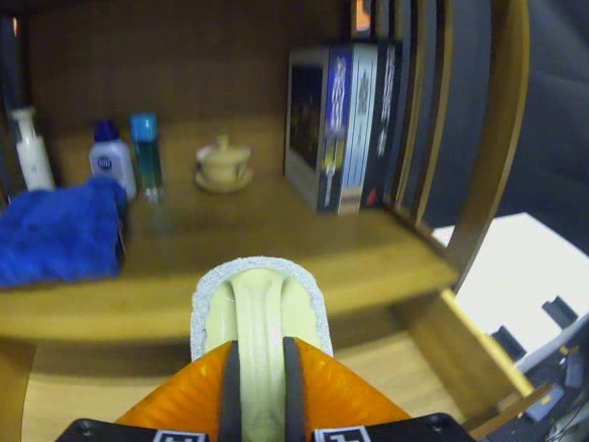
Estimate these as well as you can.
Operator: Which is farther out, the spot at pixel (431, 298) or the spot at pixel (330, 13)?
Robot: spot at pixel (330, 13)
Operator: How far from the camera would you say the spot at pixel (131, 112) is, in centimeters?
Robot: 45.1
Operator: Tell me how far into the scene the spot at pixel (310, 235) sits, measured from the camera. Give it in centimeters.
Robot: 40.7
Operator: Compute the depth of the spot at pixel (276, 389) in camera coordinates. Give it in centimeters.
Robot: 10.7
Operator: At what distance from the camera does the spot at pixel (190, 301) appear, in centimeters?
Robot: 28.7
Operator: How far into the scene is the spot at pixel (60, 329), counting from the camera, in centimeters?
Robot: 22.3
